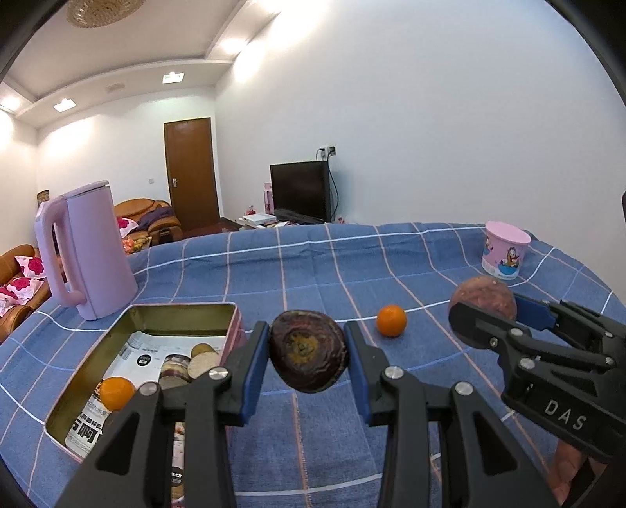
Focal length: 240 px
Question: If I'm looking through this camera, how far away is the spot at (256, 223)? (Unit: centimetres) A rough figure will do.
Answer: Roughly 209 centimetres.

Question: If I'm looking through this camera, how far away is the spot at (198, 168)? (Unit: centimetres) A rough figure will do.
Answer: Roughly 370 centimetres.

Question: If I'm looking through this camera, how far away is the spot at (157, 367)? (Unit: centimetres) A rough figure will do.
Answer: Roughly 20 centimetres.

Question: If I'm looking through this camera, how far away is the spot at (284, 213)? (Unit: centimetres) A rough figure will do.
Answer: Roughly 208 centimetres.

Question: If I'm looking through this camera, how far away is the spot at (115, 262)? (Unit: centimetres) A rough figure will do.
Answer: Roughly 31 centimetres.

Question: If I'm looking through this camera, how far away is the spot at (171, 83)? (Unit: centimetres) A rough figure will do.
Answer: Roughly 263 centimetres.

